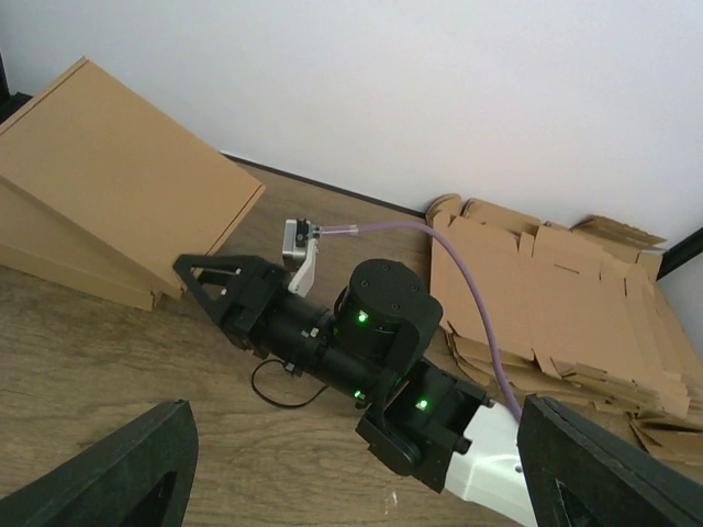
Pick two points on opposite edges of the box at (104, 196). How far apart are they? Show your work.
True size ≈ 19.9 cm
Edge pixels: (47, 277), (163, 114)
Apparent size = √((163 - 47)² + (277 - 114)²) = 200 px
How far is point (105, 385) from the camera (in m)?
0.395
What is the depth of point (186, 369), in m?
0.433
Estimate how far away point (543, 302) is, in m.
0.672
